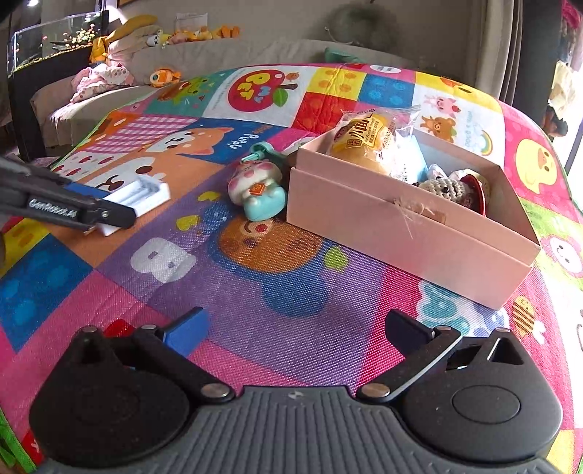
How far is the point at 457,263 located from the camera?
0.560ft

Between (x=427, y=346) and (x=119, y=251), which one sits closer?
(x=427, y=346)

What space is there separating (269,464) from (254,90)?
22.28 inches

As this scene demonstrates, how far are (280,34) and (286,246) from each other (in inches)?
56.09

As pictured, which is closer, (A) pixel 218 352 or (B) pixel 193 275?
(A) pixel 218 352

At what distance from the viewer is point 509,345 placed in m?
0.068

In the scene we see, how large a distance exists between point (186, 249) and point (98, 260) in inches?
2.99

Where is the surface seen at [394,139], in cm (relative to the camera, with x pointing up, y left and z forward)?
(8.4, -7.7, 19.3)

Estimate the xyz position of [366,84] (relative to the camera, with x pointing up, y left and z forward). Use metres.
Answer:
(0.307, -0.132, 0.438)

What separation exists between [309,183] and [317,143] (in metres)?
0.042

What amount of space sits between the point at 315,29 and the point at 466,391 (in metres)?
1.468

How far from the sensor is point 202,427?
4.3cm

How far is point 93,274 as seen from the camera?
0.161 metres

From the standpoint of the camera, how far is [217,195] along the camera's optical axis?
25.2 centimetres

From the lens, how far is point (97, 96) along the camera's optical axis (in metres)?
1.118

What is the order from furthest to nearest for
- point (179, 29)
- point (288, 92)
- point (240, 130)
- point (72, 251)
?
point (179, 29) → point (288, 92) → point (240, 130) → point (72, 251)

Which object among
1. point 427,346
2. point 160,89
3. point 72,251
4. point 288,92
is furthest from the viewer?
point 160,89

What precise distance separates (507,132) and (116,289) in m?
0.623

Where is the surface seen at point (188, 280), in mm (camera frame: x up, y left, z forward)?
(-23, 73, 172)

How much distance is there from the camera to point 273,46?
1010 mm

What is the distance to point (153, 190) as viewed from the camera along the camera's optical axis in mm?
231

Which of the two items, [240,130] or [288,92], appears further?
[288,92]

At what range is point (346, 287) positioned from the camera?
7.17 inches
